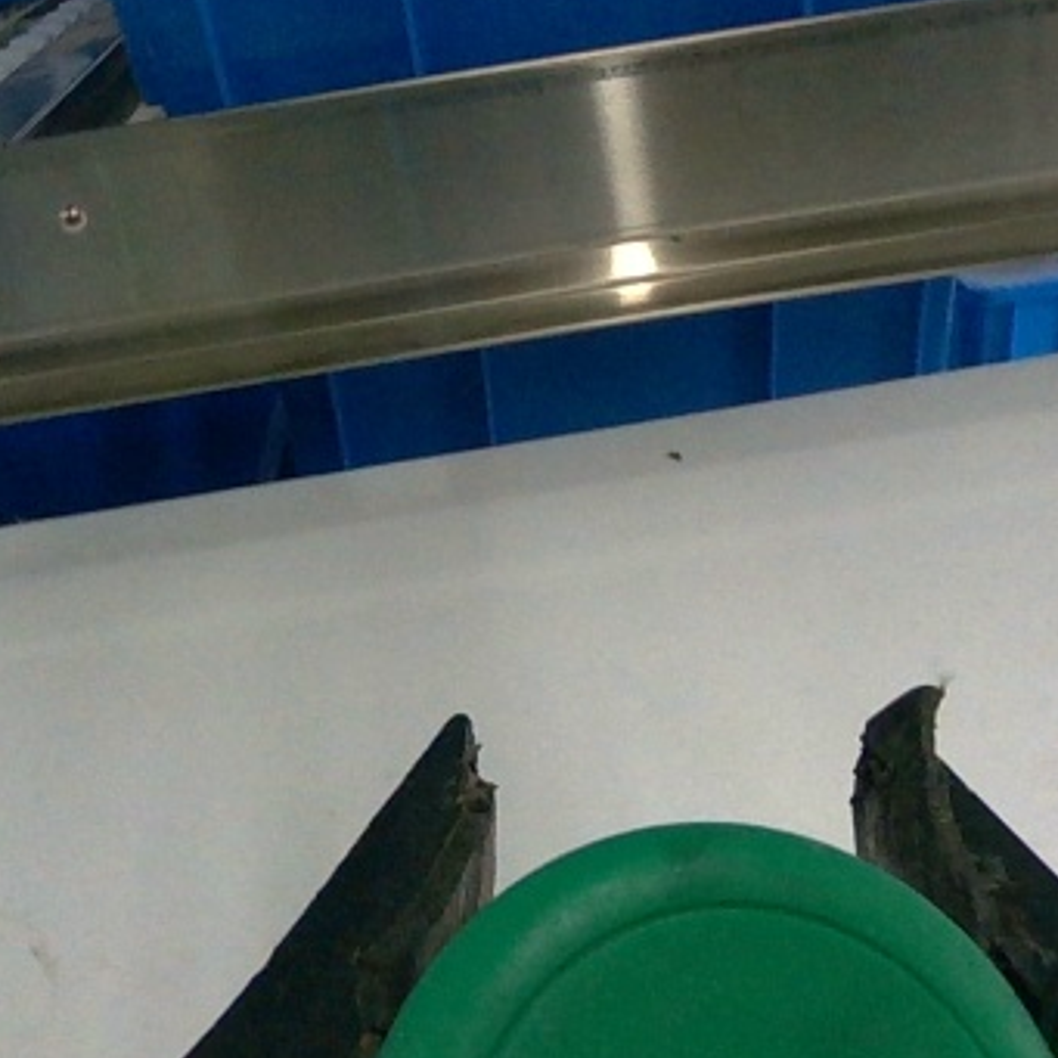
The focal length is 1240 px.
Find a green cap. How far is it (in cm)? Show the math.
Position in the image: (705, 1006)
Edge pixels: (404, 1009), (1022, 1009)
Size in pixels = 1022 − 404 = 618 px
True size ≈ 3.4 cm
Distance from the camera = focal length × true size ÷ size in pixels = 1240 × 3.4 ÷ 618 = 6.8 cm
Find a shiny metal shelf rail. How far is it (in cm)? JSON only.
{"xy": [57, 293], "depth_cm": 42.8}
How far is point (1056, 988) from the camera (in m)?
0.066
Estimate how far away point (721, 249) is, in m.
0.443
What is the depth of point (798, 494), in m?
0.493
